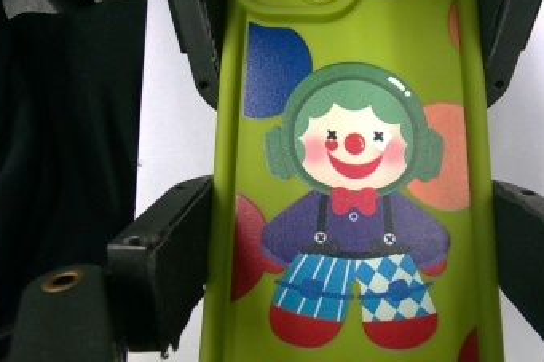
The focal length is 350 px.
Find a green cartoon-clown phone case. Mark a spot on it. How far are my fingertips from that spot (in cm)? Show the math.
Where the fingertips would meet: pixel (341, 197), depth: about 11.2 cm
Green cartoon-clown phone case: pixel (353, 260), depth: about 7.6 cm
Forward = object depth - fingertip depth = 7.6 - 11.2 = -3.6 cm
Right of the fingertips: about 0.0 cm
Down from the fingertips: about 1.1 cm
Straight-line distance = sqrt(forward^2 + right^2 + down^2) = sqrt((-3.6)^2 + 0.0^2 + 1.1^2) = 3.8 cm
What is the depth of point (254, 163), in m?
0.082
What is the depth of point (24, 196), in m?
0.227
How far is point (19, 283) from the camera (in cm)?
23.1
